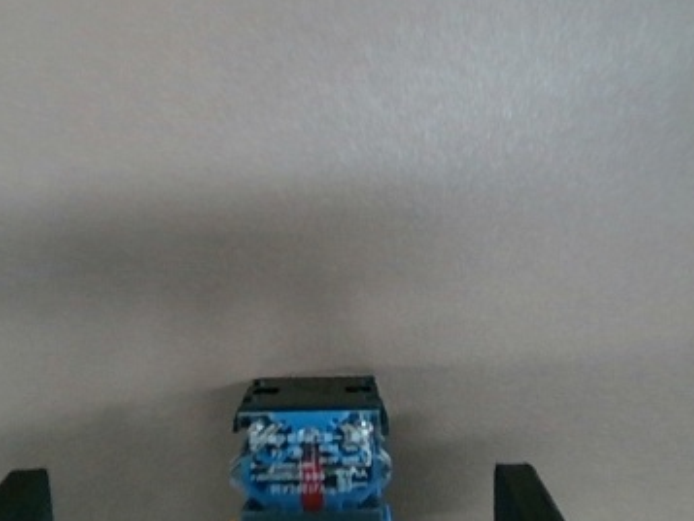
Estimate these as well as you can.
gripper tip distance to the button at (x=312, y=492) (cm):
1.0
